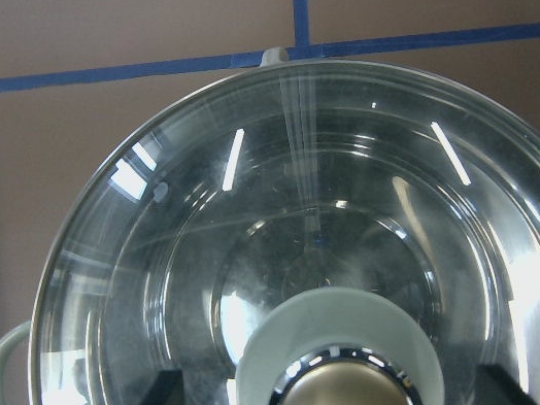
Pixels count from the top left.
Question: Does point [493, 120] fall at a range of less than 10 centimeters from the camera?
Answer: No

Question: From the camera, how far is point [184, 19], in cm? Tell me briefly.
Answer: In this image, the depth of point [184, 19] is roughly 33.5 centimeters.

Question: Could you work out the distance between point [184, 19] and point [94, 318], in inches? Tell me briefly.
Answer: The real-world distance between point [184, 19] and point [94, 318] is approximately 8.5 inches.

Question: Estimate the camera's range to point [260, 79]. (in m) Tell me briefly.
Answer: Point [260, 79] sits 0.197 meters from the camera.

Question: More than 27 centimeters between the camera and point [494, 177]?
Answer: No

